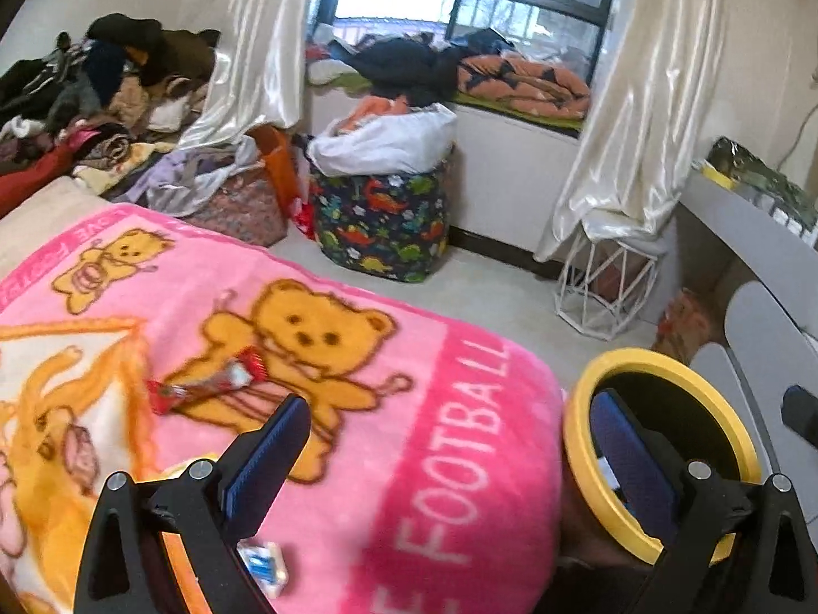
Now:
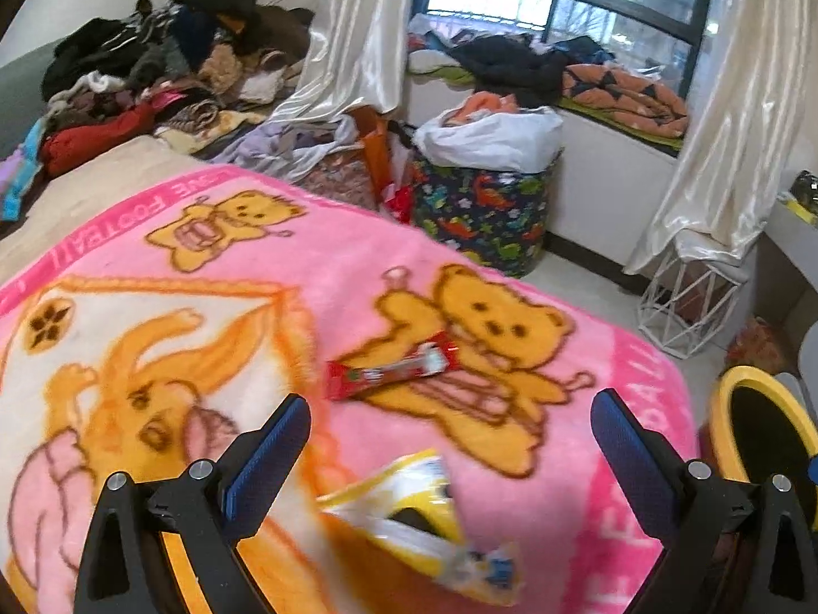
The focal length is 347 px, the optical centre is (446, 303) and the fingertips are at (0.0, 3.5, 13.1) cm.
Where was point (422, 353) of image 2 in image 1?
[228, 368]
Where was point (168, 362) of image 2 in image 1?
[58, 392]
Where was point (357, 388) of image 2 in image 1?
[172, 403]
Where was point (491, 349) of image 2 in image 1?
[300, 360]
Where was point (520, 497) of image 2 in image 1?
[304, 503]
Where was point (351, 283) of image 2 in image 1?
[186, 310]
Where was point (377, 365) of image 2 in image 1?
[190, 381]
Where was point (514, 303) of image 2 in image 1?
[335, 311]
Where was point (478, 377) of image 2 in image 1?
[281, 388]
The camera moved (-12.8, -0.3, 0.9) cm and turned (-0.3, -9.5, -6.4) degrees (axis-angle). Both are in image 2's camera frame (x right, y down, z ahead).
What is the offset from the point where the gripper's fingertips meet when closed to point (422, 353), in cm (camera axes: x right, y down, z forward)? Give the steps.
Match in image 1: (228, 368)
Lens distortion: too large to triangulate
Depth by eye ≈ 27.0 cm
Right of the camera = (x − centre x) × depth ÷ focal length = (422 − 446) × 27.0 ÷ 347 = -1.9 cm
Down from the camera = (y − centre y) × depth ÷ focal length = (353 − 303) × 27.0 ÷ 347 = 3.9 cm
From the fingertips = (right, down, depth) − fingertips = (-1.9, 3.9, 27.0) − (0.0, 3.5, 13.1) = (-1.9, 0.4, 13.9) cm
If I closed now, would that point be between the fingertips? no
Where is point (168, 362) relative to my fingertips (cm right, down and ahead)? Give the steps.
Match in image 1: (58, 392)
Lens distortion: too large to triangulate
Depth by eye ≈ 20.8 cm
Right of the camera ≈ -22.3 cm
Down from the camera ≈ 4.7 cm
From the fingertips = (right, down, depth) − fingertips = (-22.3, 4.7, 20.8) − (0.0, 3.5, 13.1) = (-22.3, 1.2, 7.7) cm
If I closed now, would that point be between the fingertips? no
